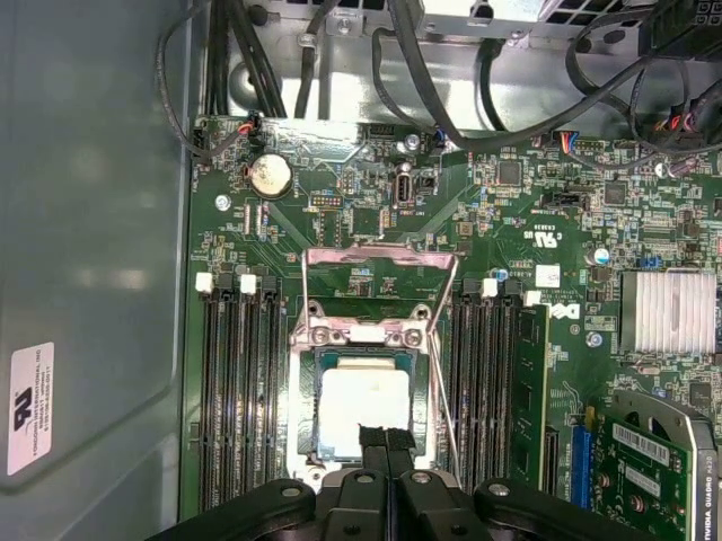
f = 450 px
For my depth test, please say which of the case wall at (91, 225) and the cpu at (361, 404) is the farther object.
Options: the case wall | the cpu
the cpu
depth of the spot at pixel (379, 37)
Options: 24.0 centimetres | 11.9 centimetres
24.0 centimetres
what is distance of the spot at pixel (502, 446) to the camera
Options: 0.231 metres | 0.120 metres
0.231 metres
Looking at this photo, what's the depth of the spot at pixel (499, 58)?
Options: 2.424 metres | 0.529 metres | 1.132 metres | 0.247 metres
0.247 metres
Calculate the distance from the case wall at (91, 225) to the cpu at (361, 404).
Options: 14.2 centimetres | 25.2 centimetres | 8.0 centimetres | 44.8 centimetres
14.2 centimetres
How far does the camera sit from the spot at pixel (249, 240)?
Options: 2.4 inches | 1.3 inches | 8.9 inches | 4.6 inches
8.9 inches
